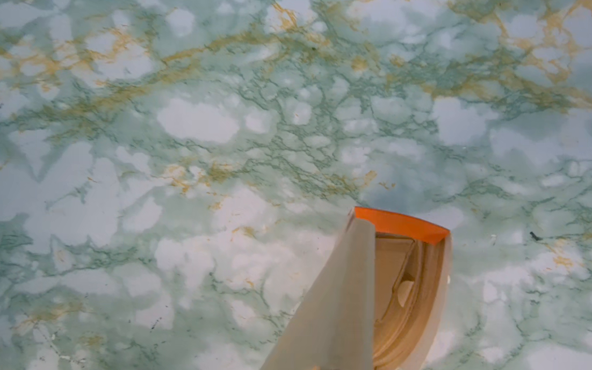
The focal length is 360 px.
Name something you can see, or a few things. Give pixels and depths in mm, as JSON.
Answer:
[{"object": "orange COFFEE box", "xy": [409, 297], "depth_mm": 204}]

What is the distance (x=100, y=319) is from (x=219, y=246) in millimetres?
126

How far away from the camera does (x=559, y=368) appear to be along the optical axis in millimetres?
251

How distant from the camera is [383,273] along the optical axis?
20.2 cm

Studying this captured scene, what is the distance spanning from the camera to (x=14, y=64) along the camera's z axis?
1.384ft

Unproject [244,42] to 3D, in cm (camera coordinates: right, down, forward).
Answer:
(-4.9, -13.4, 36.4)

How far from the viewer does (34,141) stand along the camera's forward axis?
0.396 meters

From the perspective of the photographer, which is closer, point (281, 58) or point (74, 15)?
point (281, 58)

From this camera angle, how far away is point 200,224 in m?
0.337

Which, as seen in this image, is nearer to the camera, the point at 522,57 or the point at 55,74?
the point at 522,57

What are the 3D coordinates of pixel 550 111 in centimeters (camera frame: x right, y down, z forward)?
(21.5, -5.8, 28.7)

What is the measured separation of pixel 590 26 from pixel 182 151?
38.1 cm

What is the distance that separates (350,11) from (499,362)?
31.3 centimetres

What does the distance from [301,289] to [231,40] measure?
23.8 centimetres

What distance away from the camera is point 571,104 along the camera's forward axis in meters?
0.284

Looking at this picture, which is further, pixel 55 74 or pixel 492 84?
pixel 55 74

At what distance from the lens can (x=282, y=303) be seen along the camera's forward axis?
30.7cm

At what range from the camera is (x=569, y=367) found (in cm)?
25.0
